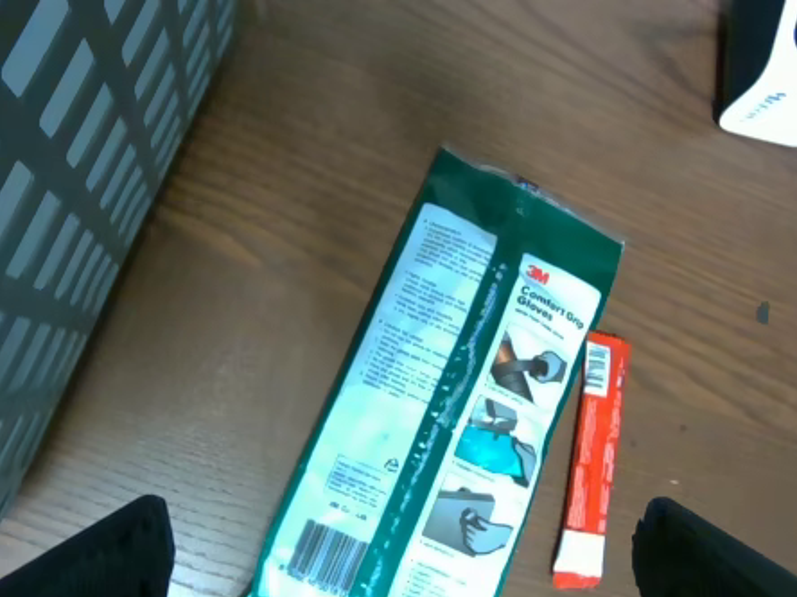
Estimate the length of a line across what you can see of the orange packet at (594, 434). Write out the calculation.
True size ≈ 15.6 cm
Opposite edges: (575, 587), (607, 334)
Size in the image = √((607 - 575)² + (587 - 334)²) = 255 px
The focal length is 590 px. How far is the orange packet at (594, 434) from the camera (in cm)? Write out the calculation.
Distance from the camera = focal length × true size / size in the image = 590 × 15.6 / 255 = 36.1 cm
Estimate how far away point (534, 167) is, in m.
0.39
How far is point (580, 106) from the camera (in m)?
0.40
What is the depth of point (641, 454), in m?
0.38
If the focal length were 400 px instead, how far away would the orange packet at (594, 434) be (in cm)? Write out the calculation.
Distance from the camera = focal length × true size / size in the image = 400 × 15.6 / 255 = 24.5 cm
